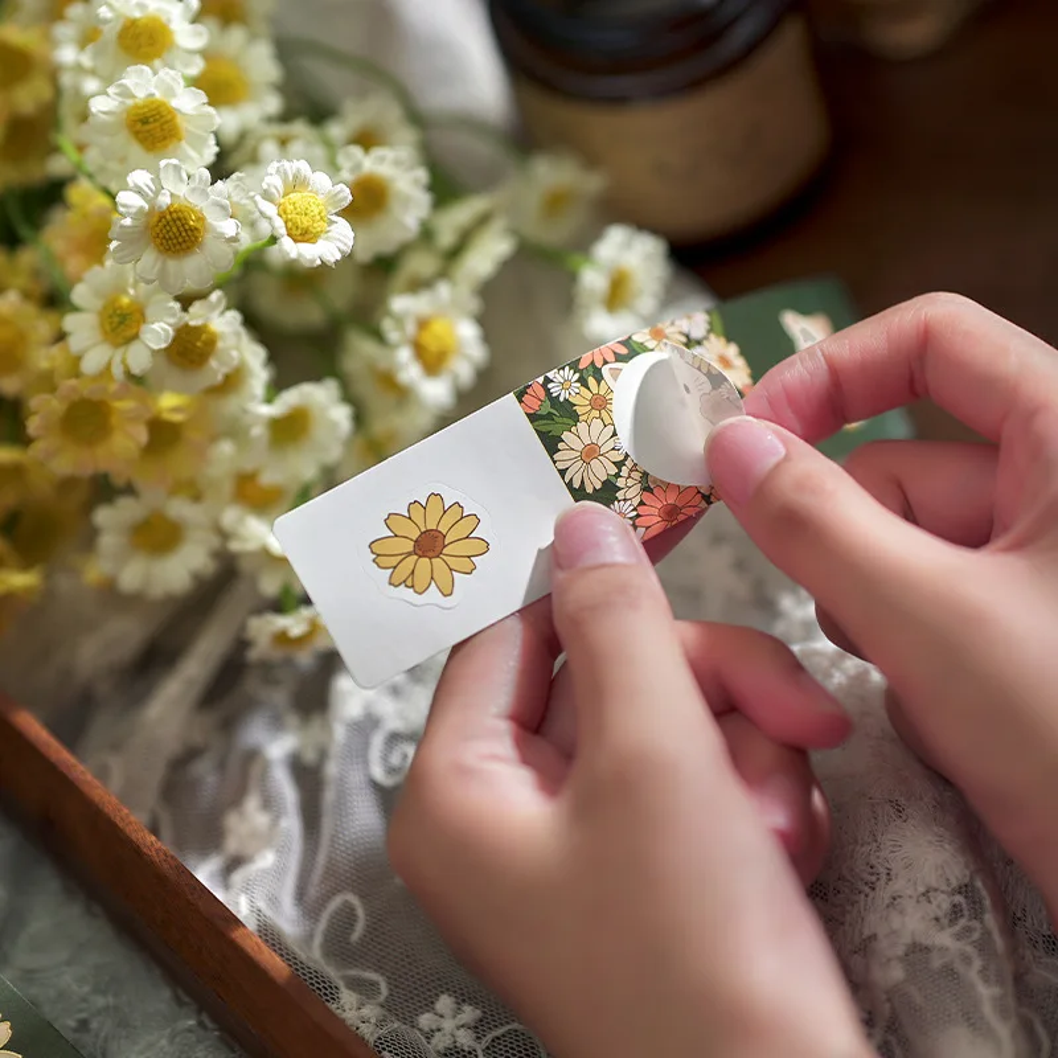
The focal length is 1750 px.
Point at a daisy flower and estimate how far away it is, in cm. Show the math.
Location: (148, 126)
Edges: (85, 142), (214, 110)
Size in the image = √((214 − 85)² + (142 − 110)²) = 133 px
Actual size ≈ 2.3 cm
Depth = focal length × actual size ÷ size in the image = 1750 × 2.3 ÷ 133 = 30.3 cm
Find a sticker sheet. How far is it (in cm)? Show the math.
Location: (517, 488)
Edges: (323, 611), (839, 290)
Size in the image = √((839 − 323)² + (611 − 290)²) = 608 px
Actual size ≈ 10.6 cm
Depth = focal length × actual size ÷ size in the image = 1750 × 10.6 ÷ 608 = 30.5 cm
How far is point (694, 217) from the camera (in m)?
0.44
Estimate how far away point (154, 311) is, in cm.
29.5
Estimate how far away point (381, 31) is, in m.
0.40
